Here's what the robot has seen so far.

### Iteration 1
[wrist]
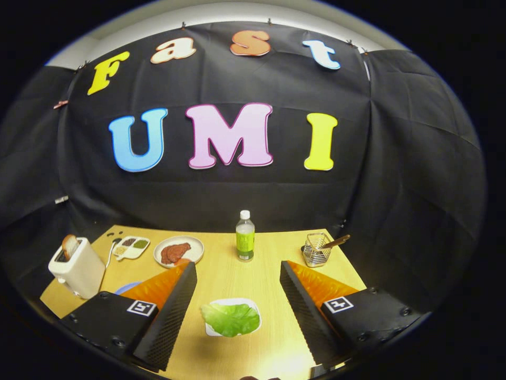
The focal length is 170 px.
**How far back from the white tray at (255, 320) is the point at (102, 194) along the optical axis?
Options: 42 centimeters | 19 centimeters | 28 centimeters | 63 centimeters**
42 centimeters

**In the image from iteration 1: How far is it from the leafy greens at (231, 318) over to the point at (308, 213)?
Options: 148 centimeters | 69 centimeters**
69 centimeters


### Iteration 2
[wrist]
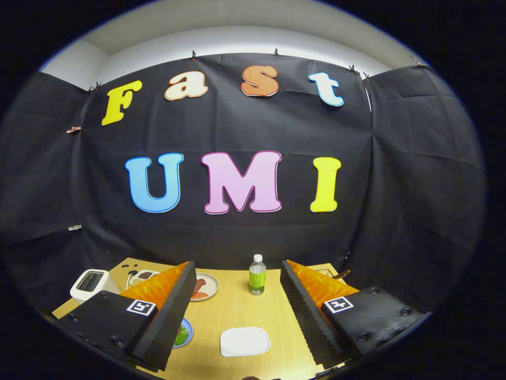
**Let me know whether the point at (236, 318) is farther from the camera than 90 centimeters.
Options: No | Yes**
No

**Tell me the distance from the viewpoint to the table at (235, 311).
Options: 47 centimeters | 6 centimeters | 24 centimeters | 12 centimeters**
47 centimeters

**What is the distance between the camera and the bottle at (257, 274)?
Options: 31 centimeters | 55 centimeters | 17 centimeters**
55 centimeters

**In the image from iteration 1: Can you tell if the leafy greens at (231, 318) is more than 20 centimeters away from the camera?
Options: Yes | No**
Yes

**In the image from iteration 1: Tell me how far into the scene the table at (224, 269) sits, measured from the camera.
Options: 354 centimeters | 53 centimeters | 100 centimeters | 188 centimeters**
53 centimeters

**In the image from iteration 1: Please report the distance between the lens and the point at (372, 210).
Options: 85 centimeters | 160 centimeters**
85 centimeters

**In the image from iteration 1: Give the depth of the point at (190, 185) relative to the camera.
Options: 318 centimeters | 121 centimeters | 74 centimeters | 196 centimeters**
74 centimeters

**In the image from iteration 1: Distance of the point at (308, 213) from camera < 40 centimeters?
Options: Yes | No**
No

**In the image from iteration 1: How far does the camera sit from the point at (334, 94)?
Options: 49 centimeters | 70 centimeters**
70 centimeters

